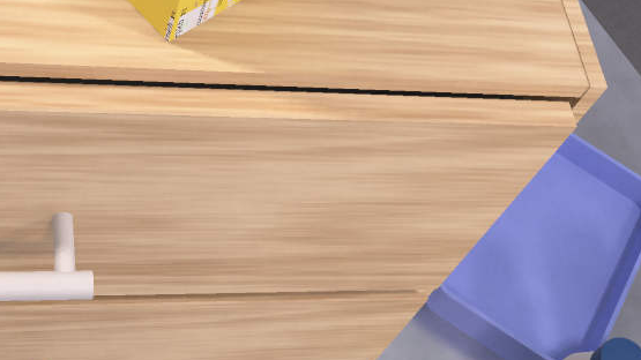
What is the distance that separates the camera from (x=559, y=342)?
75.7 cm

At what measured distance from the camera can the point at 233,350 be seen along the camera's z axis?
58.1 cm

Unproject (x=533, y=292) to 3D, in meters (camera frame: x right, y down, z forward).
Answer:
(0.150, 0.079, 0.773)

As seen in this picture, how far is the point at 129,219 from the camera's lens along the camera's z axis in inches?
17.30

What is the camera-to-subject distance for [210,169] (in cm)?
41.5

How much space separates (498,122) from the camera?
0.42 m

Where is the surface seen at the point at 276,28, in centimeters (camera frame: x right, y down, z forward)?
(-1.6, -5.5, 39.9)

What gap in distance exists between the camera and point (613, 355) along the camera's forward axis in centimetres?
60.8

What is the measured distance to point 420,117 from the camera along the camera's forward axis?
409 millimetres

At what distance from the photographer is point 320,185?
439mm

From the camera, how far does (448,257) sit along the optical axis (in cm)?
52.0
